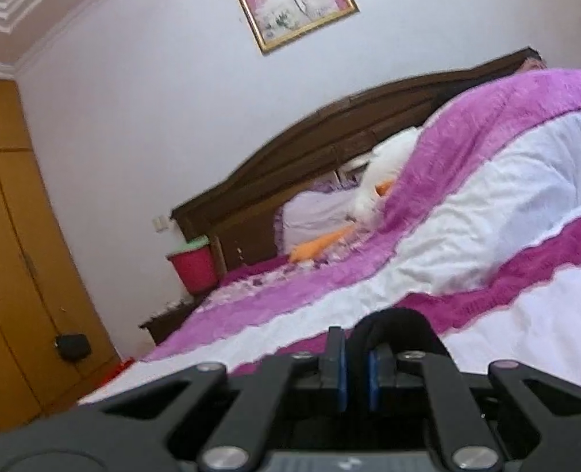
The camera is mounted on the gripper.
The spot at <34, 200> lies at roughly 254.0 centimeters from the camera.
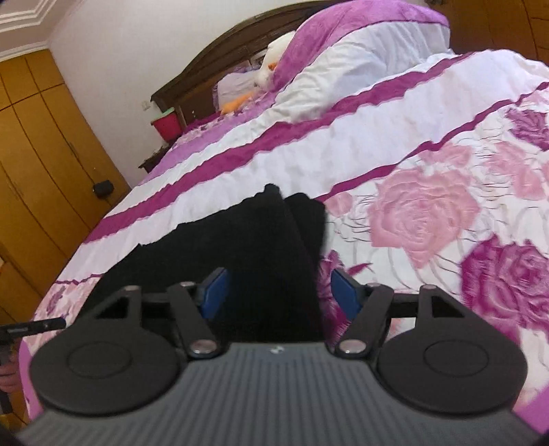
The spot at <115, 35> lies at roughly 163.6 centimeters from the camera.
